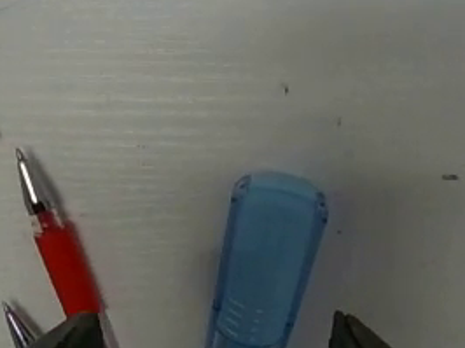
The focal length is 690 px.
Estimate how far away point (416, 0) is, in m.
0.172
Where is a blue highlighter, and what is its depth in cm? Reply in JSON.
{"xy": [277, 212], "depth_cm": 18.5}
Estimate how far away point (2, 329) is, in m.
0.220
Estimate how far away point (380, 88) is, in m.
0.182
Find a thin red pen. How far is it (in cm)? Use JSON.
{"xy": [56, 235], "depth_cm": 19.8}
